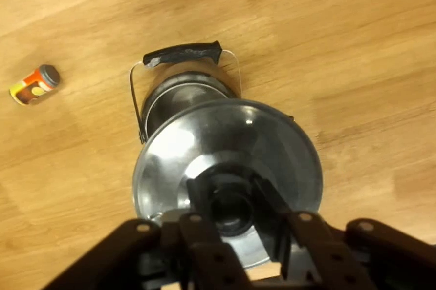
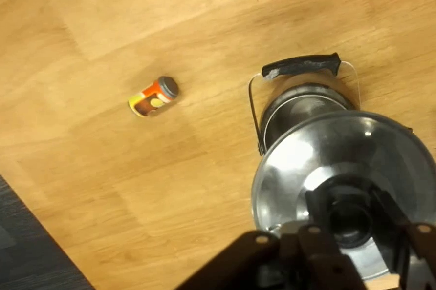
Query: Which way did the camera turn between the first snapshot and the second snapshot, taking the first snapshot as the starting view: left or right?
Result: left
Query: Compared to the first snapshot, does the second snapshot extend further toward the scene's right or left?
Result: left
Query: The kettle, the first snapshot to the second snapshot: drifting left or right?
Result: right
